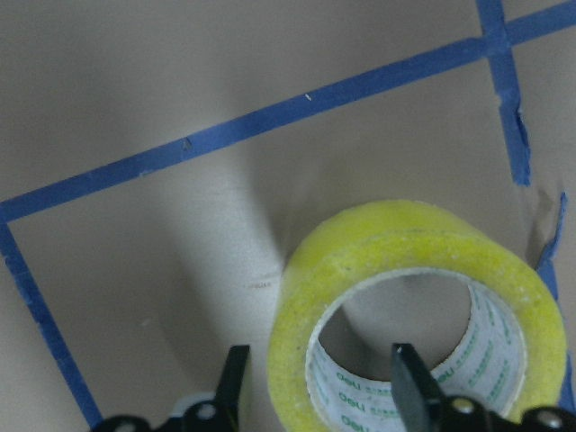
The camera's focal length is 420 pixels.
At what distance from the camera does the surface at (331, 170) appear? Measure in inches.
7.3
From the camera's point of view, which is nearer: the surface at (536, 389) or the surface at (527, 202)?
surface at (536, 389)
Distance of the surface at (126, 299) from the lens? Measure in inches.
8.0
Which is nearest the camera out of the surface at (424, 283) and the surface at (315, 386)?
surface at (315, 386)
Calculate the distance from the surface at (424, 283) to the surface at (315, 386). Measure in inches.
2.9
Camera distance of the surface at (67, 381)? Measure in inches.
8.4
